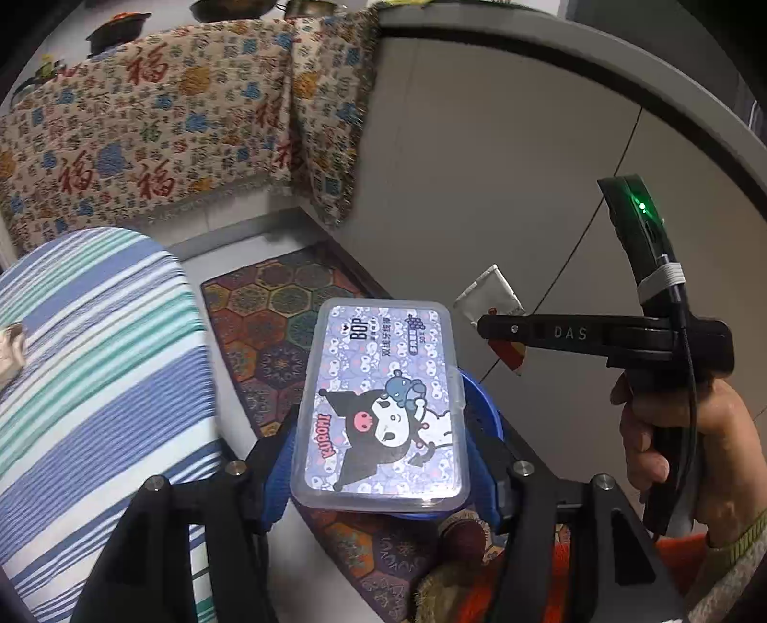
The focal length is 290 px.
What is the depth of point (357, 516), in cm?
52.6
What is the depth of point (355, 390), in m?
0.104
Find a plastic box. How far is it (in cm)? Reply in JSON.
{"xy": [382, 435], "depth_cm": 9.4}
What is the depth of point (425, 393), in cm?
10.4
